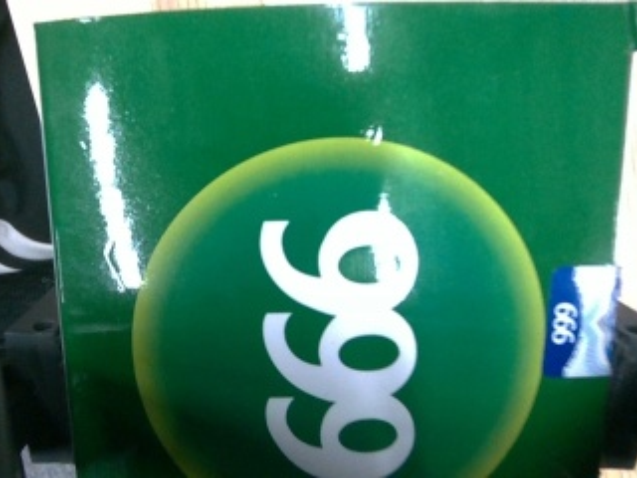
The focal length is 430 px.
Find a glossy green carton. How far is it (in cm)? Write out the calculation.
Pixel: (335, 166)
Endpoints: (56, 239), (612, 239)
Size in the image = 612 - 56 = 556 px
Physical size ≈ 7.8 cm
Distance from the camera = focal length × physical size / size in the image = 430 × 7.8 / 556 = 6.0 cm
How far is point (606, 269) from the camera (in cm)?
6.1
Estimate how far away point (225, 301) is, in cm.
6.2
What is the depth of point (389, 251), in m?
0.060
